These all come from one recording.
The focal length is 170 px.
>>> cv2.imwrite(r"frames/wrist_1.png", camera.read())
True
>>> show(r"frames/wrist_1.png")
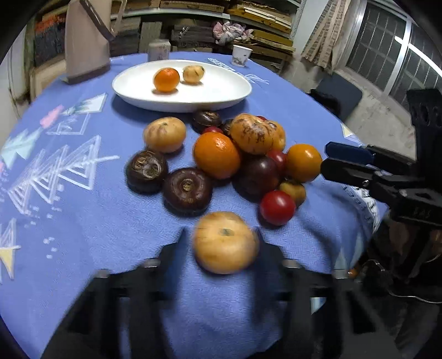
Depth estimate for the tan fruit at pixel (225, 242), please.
approx. 9.7 centimetres

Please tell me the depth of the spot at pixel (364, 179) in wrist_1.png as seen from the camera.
approx. 9.1 centimetres

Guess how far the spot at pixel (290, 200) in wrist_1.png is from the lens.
approx. 13.4 centimetres

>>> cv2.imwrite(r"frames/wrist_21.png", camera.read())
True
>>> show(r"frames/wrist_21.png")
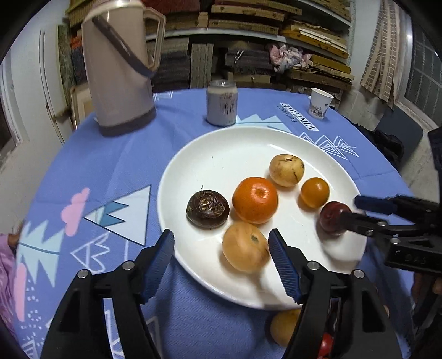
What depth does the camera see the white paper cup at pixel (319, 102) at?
approx. 38.6 centimetres

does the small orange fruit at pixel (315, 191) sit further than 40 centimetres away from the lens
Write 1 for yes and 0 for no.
0

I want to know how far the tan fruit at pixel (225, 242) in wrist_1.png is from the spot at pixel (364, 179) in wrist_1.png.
approx. 10.9 centimetres

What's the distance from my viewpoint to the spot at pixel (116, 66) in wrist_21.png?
approx. 21.6 centimetres

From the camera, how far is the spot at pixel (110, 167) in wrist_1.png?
approx. 14.8 centimetres

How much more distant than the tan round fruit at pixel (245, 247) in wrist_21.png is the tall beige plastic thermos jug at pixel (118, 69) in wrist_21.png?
approx. 10.2 centimetres

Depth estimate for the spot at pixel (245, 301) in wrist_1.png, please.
approx. 10.1 centimetres

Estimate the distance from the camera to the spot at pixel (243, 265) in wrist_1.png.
approx. 9.7 centimetres

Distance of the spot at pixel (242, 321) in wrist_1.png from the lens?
approx. 9.1 centimetres

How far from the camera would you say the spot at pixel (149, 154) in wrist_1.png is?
approx. 14.2 centimetres

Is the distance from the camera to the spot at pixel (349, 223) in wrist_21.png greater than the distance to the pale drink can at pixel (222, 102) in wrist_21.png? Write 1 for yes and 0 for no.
0

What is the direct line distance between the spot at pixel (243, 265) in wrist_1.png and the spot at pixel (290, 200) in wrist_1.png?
approx. 6.8 centimetres

